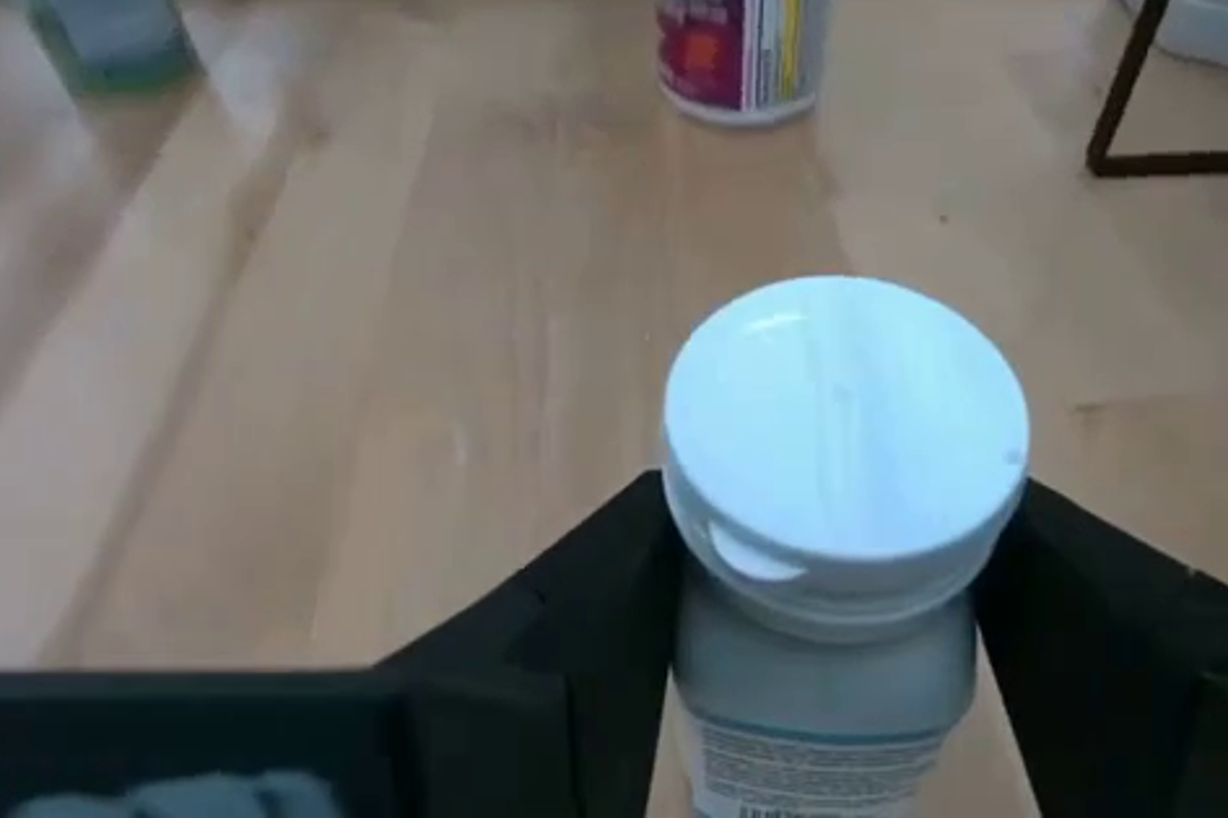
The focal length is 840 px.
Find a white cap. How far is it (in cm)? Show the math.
Position in the image: (845, 403)
Edges: (665, 458), (1026, 458)
Size in pixels = 1026 - 665 = 361 px
Physical size ≈ 3.7 cm
Depth = focal length · physical size / size in pixels = 840 · 3.7 / 361 = 8.6 cm
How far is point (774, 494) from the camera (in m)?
0.083
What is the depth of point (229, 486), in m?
0.204
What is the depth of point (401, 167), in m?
0.299
